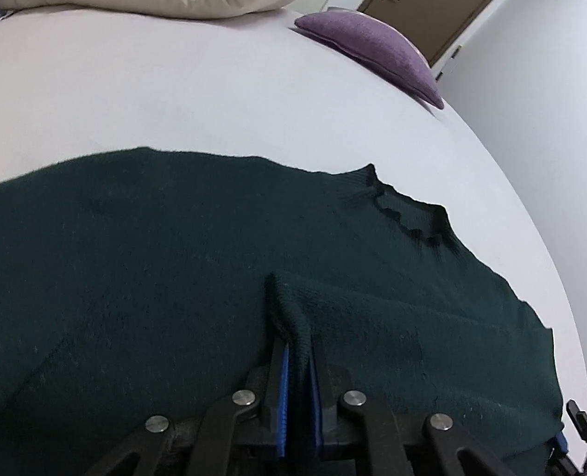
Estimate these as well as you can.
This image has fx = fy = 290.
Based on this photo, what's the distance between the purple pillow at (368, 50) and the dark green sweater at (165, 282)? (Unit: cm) Close to 67.5 cm.
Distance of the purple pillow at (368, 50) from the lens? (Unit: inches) About 21.3 in.
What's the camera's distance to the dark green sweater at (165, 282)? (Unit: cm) It's about 10.6 cm away.
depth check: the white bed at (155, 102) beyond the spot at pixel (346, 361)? Yes.
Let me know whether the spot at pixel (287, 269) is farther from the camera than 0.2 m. No.
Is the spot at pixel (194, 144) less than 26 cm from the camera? Yes.
